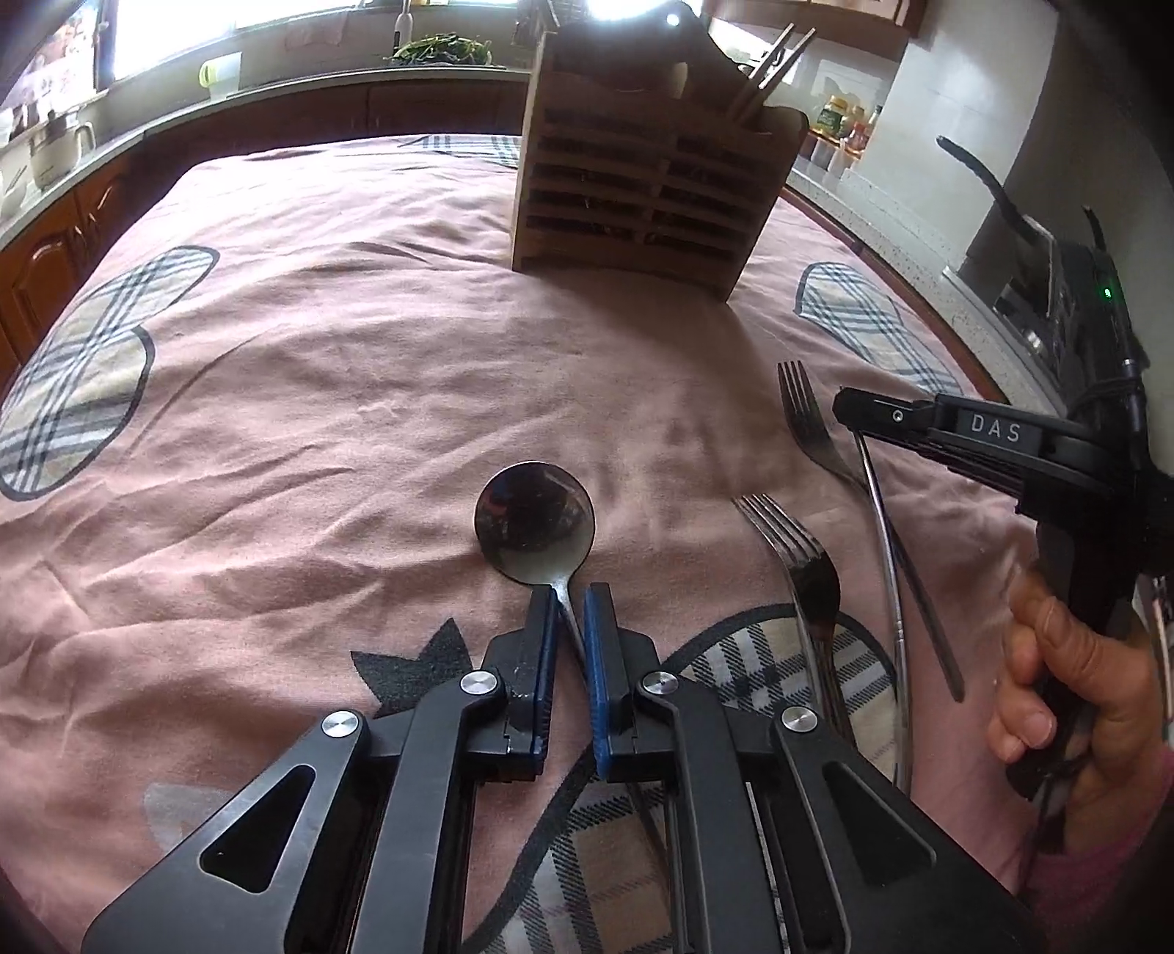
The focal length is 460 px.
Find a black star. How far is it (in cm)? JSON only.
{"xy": [397, 680], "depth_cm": 10.3}
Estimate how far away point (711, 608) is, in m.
0.135
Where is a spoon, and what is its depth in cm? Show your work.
Pixel: (536, 514)
Edge pixels: (523, 583), (595, 518)
Span in pixels = sqrt((595 - 523)^2 + (583 - 518)^2) = 97 px
Physical span ≈ 2.9 cm
Depth = focal length * physical span / span in pixels = 460 * 2.9 / 97 = 13.8 cm
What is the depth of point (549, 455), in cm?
15.8
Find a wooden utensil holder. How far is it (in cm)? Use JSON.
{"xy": [646, 180], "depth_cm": 19.6}
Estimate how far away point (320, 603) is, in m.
0.108
